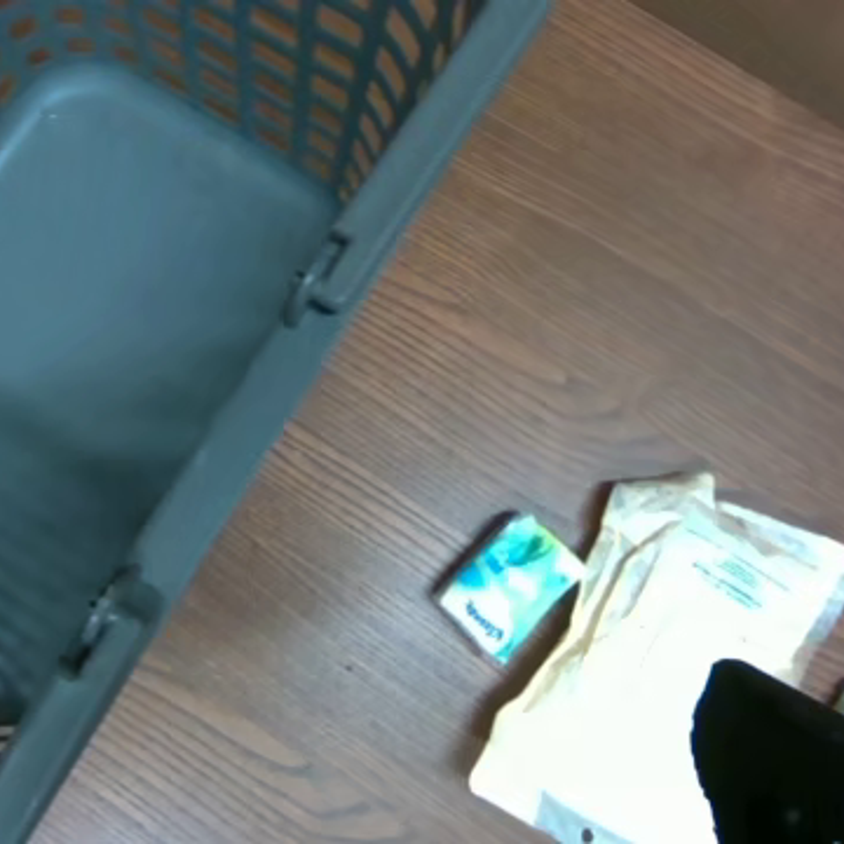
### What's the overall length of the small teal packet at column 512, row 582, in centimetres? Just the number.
7.4

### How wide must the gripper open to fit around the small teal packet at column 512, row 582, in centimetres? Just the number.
4.9

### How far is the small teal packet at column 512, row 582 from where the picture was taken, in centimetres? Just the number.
42.9

